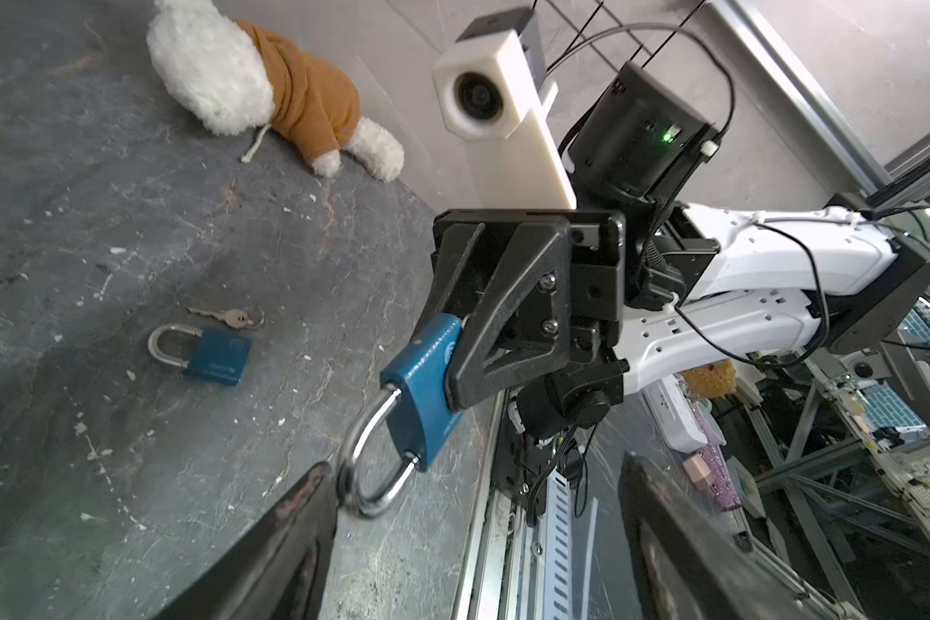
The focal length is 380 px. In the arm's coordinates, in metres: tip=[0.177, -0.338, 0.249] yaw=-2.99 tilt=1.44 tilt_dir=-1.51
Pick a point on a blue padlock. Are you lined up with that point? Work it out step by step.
Blue padlock: at (419, 395)
Spot straight below the gripper: below the picture
Gap right in the picture ≈ -0.014 m
Gap up in the picture ≈ 0.027 m
Picture right, in the arm's axes = (cos(yaw), sin(yaw)) = (cos(-2.99), sin(-2.99)) = (-0.989, -0.151)
Picture up, in the arm's axes = (-sin(yaw), cos(yaw)) = (0.151, -0.989)
Move = gap right · picture right + gap up · picture up = -0.014 · (-0.989, -0.151) + 0.027 · (0.151, -0.989) = (0.018, -0.025) m
Goal = tip + move = (0.177, -0.338) + (0.018, -0.025) = (0.195, -0.363) m
Length of the move = √(0.018² + (-0.025)²) = 0.031 m
Lined up (within 0.02 m)? 0.031 ≥ 0.02, so no
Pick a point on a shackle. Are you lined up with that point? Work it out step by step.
Shackle: at (358, 446)
Spot straight below the gripper: below the picture
Gap right in the picture ≈ -0.027 m
Gap up in the picture ≈ 0.010 m
Picture right, in the arm's axes = (cos(yaw), sin(yaw)) = (cos(-2.99), sin(-2.99)) = (-0.989, -0.151)
Picture up, in the arm's axes = (-sin(yaw), cos(yaw)) = (0.151, -0.989)
Move = gap right · picture right + gap up · picture up = -0.027 · (-0.989, -0.151) + 0.010 · (0.151, -0.989) = (0.028, -0.006) m
Goal = tip + move = (0.177, -0.338) + (0.028, -0.006) = (0.205, -0.344) m
Length of the move = √(0.028² + (-0.006)²) = 0.029 m
Lined up (within 0.02 m)? 0.029 ≥ 0.02, so no
